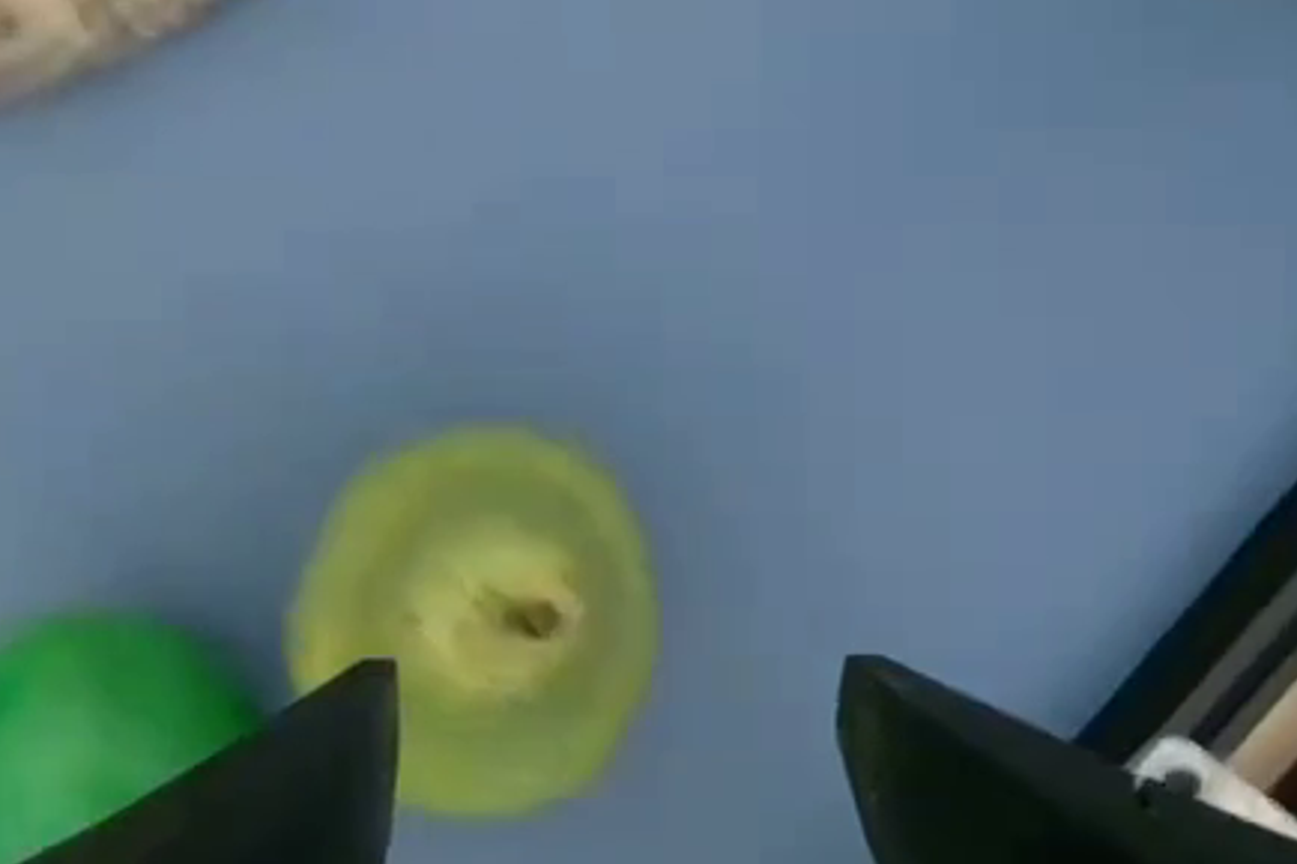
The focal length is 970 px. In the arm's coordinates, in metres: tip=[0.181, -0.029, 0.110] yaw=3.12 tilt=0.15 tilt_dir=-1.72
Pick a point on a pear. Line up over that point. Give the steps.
Pear: pixel (473, 620)
Going straight down, the gripper lands at: (562, 501)
Gap right in the picture ≈ -0.020 m
Gap up in the picture ≈ -0.025 m
Picture right, in the arm's axes = (cos(yaw), sin(yaw)) = (cos(3.12), sin(3.12)) = (-1.000, 0.022)
Picture up, in the arm's axes = (-sin(yaw), cos(yaw)) = (-0.022, -1.000)
Move = gap right × picture right + gap up × picture up = -0.020 × (-1.000, 0.022) + (-0.025) × (-0.022, -1.000) = (0.021, 0.025) m
New position = tip + move = (0.181, -0.029) + (0.021, 0.025) = (0.202, -0.004) m
Length of the move = √(0.021² + 0.025²) = 0.033 m
Lined up already (within 0.02 m)? 0.033 ≥ 0.02, so no
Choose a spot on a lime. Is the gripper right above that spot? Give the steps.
Lime: pixel (91, 730)
Going straight down, the gripper lands at: (562, 501)
Gap right in the picture ≈ -0.091 m
Gap up in the picture ≈ -0.035 m
Picture right, in the arm's axes = (cos(yaw), sin(yaw)) = (cos(3.12), sin(3.12)) = (-1.000, 0.022)
Picture up, in the arm's axes = (-sin(yaw), cos(yaw)) = (-0.022, -1.000)
Move = gap right × picture right + gap up × picture up = -0.091 × (-1.000, 0.022) + (-0.035) × (-0.022, -1.000) = (0.092, 0.033) m
New position = tip + move = (0.181, -0.029) + (0.092, 0.033) = (0.273, 0.004) m
Length of the move = √(0.092² + 0.033²) = 0.098 m
Lined up (within 0.02 m)? 0.098 ≥ 0.02, so no
